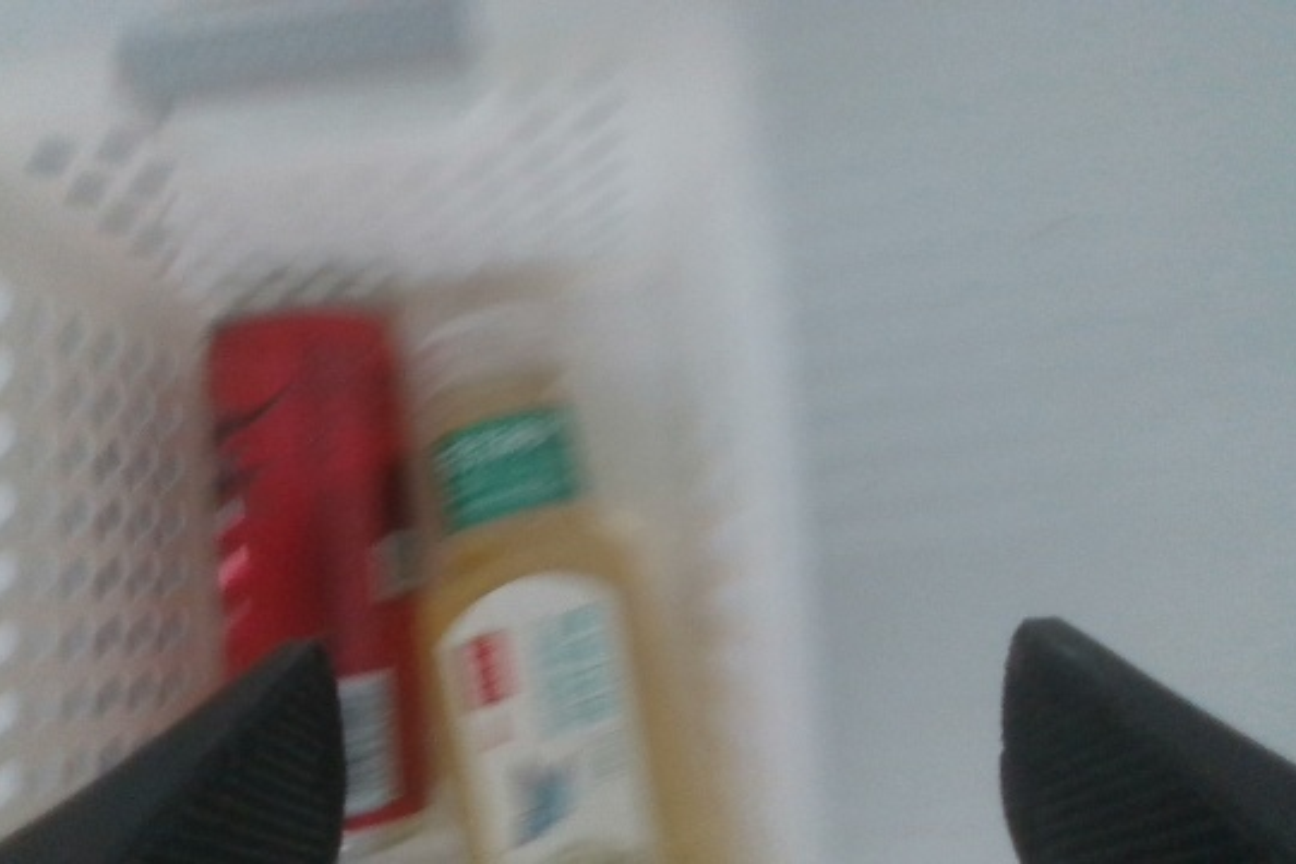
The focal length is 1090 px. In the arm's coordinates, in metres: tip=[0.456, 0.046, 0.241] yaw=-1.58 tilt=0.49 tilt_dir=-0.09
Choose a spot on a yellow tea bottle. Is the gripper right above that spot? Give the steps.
Yellow tea bottle: pixel (536, 649)
Spot straight below the gripper: (633, 636)
Gap right in the picture ~ -0.024 m
Gap up in the picture ~ -0.002 m
Picture right, in the arm's axes = (cos(yaw), sin(yaw)) = (cos(-1.58), sin(-1.58)) = (-0.009, -1.000)
Picture up, in the arm's axes = (-sin(yaw), cos(yaw)) = (1.000, -0.009)
Move = gap right * picture right + gap up * picture up = -0.024 * (-0.009, -1.000) + (-0.002) * (1.000, -0.009) = (-0.002, 0.024) m
Target = tip + move = (0.456, 0.046) + (-0.002, 0.024) = (0.454, 0.070) m
Distance to move = sqrt((-0.002)**2 + 0.024**2) = 0.024 m
Lined up (within 0.02 m)? 0.024 >= 0.02, so no
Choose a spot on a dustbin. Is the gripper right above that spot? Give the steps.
Dustbin: pixel (10, 481)
Spot straight below the gripper: (633, 636)
Gap right in the picture ~ -0.143 m
Gap up in the picture ~ 0.041 m
Picture right, in the arm's axes = (cos(yaw), sin(yaw)) = (cos(-1.58), sin(-1.58)) = (-0.009, -1.000)
Picture up, in the arm's axes = (-sin(yaw), cos(yaw)) = (1.000, -0.009)
Move = gap right * picture right + gap up * picture up = -0.143 * (-0.009, -1.000) + 0.041 * (1.000, -0.009) = (0.042, 0.143) m
Target = tip + move = (0.456, 0.046) + (0.042, 0.143) = (0.498, 0.189) m
Distance to move = sqrt(0.042**2 + 0.143**2) = 0.149 m
Lined up (within 0.02 m)? 0.149 >= 0.02, so no
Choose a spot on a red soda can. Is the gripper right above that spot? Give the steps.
Red soda can: pixel (308, 553)
Spot straight below the gripper: (633, 636)
Gap right in the picture ~ -0.081 m
Gap up in the picture ~ 0.022 m
Picture right, in the arm's axes = (cos(yaw), sin(yaw)) = (cos(-1.58), sin(-1.58)) = (-0.009, -1.000)
Picture up, in the arm's axes = (-sin(yaw), cos(yaw)) = (1.000, -0.009)
Move = gap right * picture right + gap up * picture up = -0.081 * (-0.009, -1.000) + 0.022 * (1.000, -0.009) = (0.023, 0.081) m
Target = tip + move = (0.456, 0.046) + (0.023, 0.081) = (0.479, 0.127) m
Distance to move = sqrt(0.023**2 + 0.081**2) = 0.084 m
Lined up (within 0.02 m)? 0.084 >= 0.02, so no
